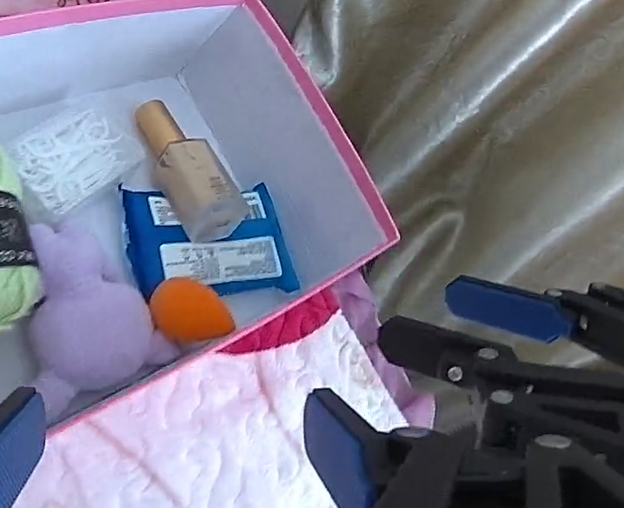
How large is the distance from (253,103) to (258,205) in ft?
0.245

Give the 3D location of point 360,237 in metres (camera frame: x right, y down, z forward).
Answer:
(0.033, -0.012, 0.444)

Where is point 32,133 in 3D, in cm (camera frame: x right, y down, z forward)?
(-17.0, -7.6, 36.9)

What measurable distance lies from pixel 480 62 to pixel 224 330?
19.72 inches

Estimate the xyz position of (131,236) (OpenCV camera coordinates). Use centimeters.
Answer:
(-11.6, -1.2, 40.7)

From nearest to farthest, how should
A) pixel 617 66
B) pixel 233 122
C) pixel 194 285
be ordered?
1. pixel 194 285
2. pixel 233 122
3. pixel 617 66

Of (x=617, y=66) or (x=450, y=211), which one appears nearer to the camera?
(x=617, y=66)

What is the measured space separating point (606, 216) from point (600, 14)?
0.216 m

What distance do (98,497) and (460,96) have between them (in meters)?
0.608

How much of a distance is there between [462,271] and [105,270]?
549mm

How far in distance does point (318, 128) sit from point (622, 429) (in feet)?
1.034

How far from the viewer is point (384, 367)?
525 mm

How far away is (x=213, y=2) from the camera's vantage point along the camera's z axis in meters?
0.413

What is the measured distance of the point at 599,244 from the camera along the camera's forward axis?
0.678 meters

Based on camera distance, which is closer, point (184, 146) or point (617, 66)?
point (184, 146)

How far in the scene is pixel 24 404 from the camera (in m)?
0.114

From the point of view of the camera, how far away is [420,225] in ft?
2.820

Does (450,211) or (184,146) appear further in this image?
(450,211)

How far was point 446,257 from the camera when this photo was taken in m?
0.847

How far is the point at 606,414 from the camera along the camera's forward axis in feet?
0.571

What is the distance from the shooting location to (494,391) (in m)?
0.194

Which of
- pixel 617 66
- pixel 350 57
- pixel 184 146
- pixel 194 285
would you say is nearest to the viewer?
pixel 194 285

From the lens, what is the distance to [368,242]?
17.36 inches
